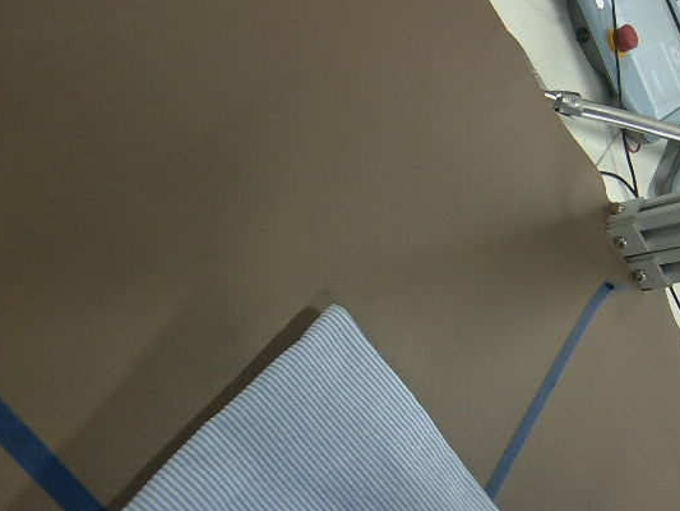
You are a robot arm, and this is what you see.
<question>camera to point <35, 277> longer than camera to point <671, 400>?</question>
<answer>no</answer>
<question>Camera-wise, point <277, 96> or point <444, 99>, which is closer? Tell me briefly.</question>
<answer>Point <277, 96> is nearer.</answer>
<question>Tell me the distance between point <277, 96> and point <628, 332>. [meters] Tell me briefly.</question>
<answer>Looks like 0.33 m.</answer>
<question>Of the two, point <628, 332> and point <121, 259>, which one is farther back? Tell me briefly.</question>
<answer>Point <628, 332> is more distant.</answer>
